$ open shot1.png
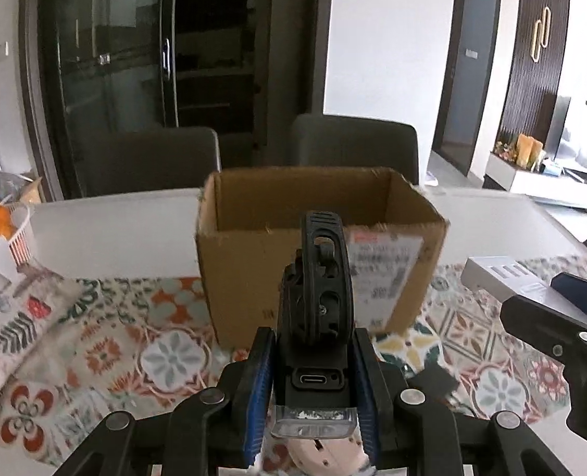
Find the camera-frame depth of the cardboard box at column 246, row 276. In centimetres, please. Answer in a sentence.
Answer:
Looking through the camera, the cardboard box at column 246, row 276 is about 28.2 centimetres away.
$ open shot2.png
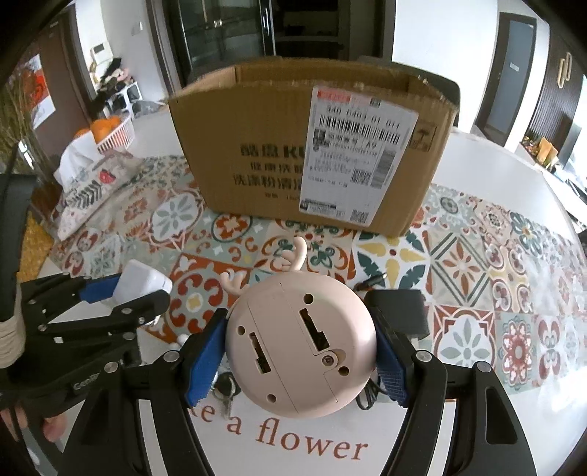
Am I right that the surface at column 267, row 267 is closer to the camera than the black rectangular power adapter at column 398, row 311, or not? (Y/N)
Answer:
N
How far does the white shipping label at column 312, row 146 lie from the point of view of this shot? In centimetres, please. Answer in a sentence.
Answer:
Judging by eye, the white shipping label at column 312, row 146 is 16.3 centimetres from the camera.
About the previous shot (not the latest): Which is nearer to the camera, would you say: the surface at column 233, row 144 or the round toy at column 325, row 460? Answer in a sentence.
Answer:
Checking the surface at column 233, row 144 against the round toy at column 325, row 460, the one with less depth is the round toy at column 325, row 460.
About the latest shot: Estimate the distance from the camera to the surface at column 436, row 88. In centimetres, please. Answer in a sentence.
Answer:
The z-distance from the camera to the surface at column 436, row 88 is 46.5 centimetres.
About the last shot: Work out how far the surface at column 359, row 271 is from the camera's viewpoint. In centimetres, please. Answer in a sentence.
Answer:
The surface at column 359, row 271 appears at a camera distance of 21.6 centimetres.
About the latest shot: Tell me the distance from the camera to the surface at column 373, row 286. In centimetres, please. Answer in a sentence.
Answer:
In camera coordinates, the surface at column 373, row 286 has a depth of 20.7 centimetres.
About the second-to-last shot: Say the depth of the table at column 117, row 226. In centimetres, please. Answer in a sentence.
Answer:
The picture puts the table at column 117, row 226 at a depth of 55.5 centimetres.
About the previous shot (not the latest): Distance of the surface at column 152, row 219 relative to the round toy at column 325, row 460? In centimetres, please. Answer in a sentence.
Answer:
The 3D distance between the round toy at column 325, row 460 and the surface at column 152, row 219 comes to 51.8 centimetres.
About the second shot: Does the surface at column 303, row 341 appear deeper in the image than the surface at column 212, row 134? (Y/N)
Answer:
N
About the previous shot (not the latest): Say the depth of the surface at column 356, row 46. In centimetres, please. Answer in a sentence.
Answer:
The z-distance from the camera to the surface at column 356, row 46 is 124.4 centimetres.
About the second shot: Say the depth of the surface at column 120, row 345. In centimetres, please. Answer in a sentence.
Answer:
The scene depth at the surface at column 120, row 345 is 7.6 centimetres.
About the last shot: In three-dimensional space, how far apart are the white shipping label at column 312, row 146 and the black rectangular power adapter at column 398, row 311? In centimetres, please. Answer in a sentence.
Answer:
The actual distance between the white shipping label at column 312, row 146 and the black rectangular power adapter at column 398, row 311 is close to 14.7 centimetres.
